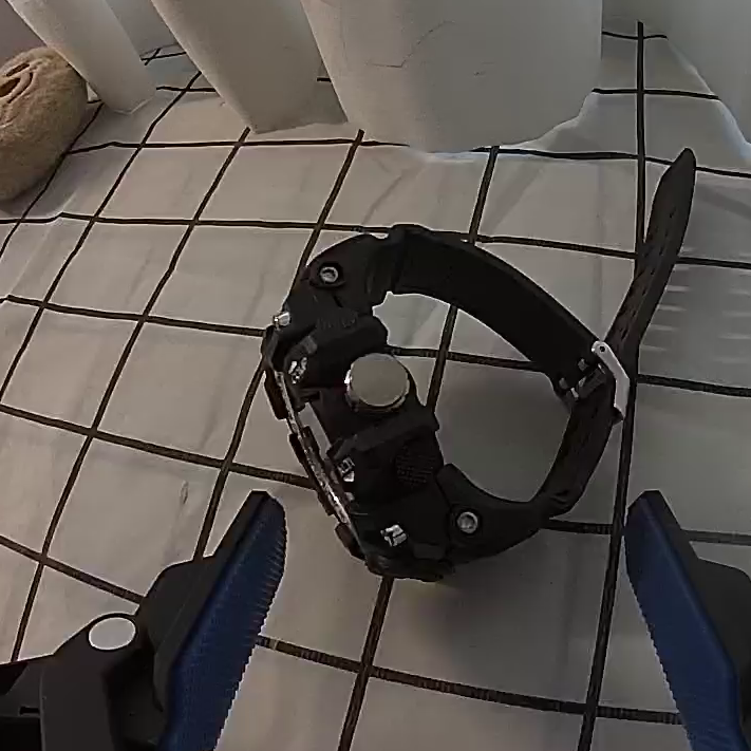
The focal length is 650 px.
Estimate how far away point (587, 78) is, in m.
0.195
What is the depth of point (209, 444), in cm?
15.6
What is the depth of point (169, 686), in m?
0.067
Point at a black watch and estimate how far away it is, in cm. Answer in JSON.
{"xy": [408, 509], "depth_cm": 10.3}
